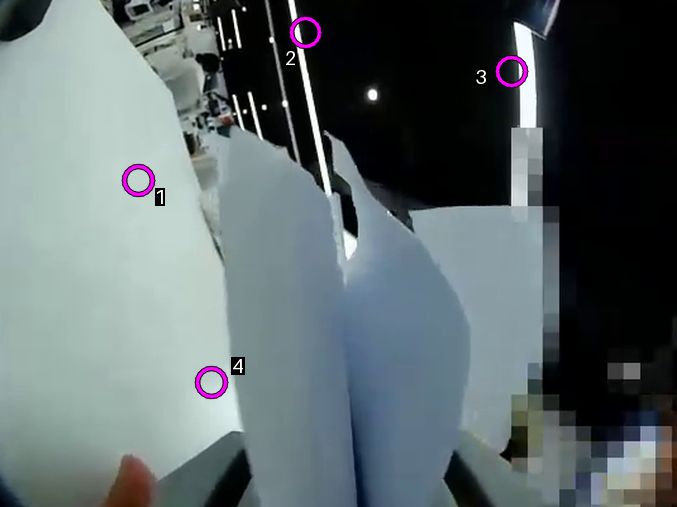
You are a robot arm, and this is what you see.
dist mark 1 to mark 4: 0.19 metres
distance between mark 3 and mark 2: 3.18 metres
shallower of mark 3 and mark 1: mark 1
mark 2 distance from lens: 3.07 metres
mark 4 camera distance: 0.18 metres
